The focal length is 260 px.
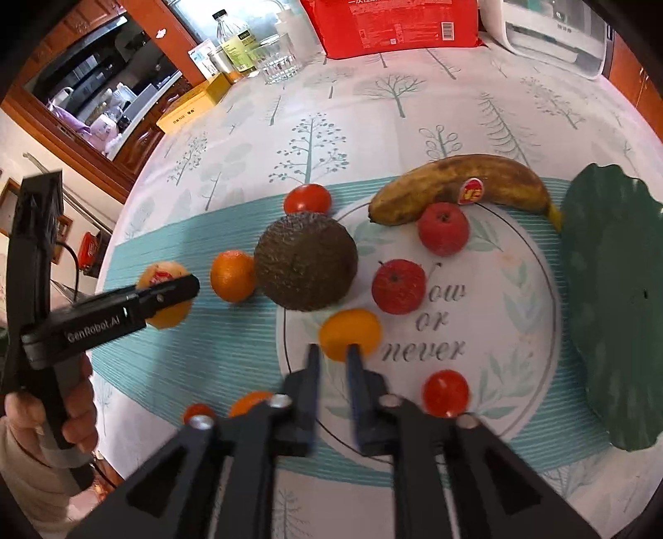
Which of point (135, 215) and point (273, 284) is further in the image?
point (135, 215)

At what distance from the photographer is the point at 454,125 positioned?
0.636ft

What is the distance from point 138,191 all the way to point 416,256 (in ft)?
1.756

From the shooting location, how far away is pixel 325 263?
0.426 ft

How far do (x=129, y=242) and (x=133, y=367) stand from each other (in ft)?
0.708

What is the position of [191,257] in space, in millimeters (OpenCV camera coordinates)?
(-152, -30, 241)

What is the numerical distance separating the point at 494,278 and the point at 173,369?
0.284 meters

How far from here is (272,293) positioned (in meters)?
0.141

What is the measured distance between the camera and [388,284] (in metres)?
0.140

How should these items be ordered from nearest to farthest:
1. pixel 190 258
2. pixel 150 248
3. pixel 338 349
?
pixel 338 349 < pixel 190 258 < pixel 150 248

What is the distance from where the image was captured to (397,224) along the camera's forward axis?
17.1cm

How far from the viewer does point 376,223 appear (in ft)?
0.603

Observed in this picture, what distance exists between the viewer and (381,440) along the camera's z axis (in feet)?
0.208

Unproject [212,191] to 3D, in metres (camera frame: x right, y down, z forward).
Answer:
(-0.146, -0.114, 0.268)

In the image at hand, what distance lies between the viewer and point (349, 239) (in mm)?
142

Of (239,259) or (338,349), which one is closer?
(338,349)

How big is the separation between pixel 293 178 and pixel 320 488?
0.864 ft
